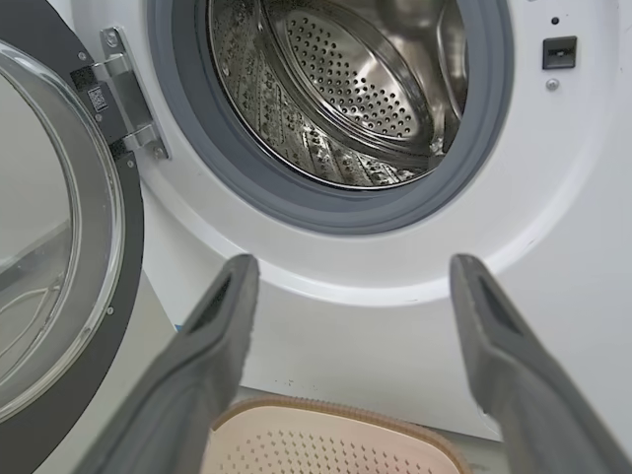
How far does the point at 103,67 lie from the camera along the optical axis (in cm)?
49.2

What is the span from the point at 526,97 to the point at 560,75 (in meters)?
0.029

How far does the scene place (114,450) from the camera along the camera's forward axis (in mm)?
68

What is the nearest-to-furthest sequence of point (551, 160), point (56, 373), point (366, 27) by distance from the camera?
point (551, 160) → point (56, 373) → point (366, 27)

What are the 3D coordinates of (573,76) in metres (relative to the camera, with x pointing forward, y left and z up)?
(0.343, -0.187, 0.118)

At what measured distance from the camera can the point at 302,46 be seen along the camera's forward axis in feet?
2.652

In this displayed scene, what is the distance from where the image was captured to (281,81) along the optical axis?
2.714 ft

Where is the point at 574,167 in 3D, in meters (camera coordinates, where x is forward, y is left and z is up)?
(0.373, -0.204, 0.056)

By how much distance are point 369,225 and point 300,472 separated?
328mm

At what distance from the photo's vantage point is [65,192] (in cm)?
48.8

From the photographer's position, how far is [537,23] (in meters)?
0.337

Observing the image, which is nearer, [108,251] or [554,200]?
[554,200]

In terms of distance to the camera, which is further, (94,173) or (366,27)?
(366,27)

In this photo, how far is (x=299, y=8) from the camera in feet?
2.583

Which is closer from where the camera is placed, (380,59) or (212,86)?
(212,86)

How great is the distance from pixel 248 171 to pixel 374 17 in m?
0.381

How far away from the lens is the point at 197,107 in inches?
20.46

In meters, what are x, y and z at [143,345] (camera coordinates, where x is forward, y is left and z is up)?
(0.917, 0.321, -0.201)

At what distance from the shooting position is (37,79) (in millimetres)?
445

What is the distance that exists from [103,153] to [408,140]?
49.6 cm

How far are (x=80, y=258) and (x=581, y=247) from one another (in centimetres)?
47.4

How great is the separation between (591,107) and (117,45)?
0.441 m

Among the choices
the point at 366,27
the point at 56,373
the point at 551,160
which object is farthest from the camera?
the point at 366,27
